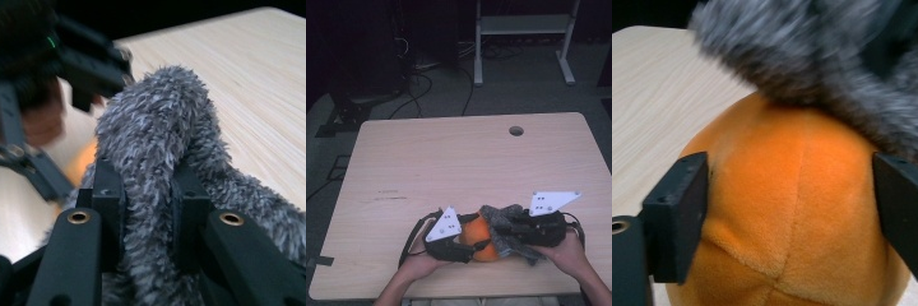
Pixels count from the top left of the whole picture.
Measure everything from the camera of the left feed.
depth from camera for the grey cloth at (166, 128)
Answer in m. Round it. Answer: 0.08 m
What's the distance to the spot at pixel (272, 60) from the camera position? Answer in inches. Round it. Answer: 18 in
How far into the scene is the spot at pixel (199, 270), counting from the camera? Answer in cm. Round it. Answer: 8 cm
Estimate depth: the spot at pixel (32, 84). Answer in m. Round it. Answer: 0.17 m
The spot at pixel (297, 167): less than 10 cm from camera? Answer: no
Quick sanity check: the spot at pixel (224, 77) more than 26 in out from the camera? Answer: no
